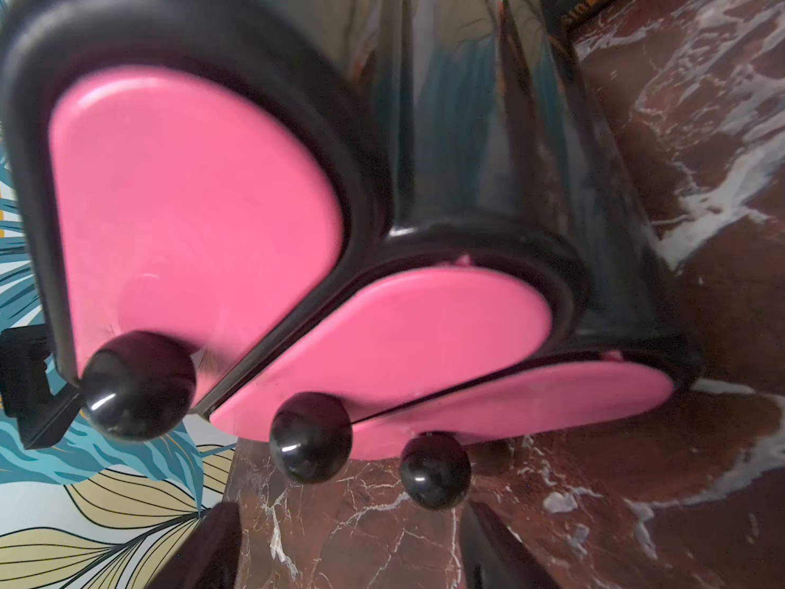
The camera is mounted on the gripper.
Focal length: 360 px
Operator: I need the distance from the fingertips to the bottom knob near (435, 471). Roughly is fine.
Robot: 6 centimeters
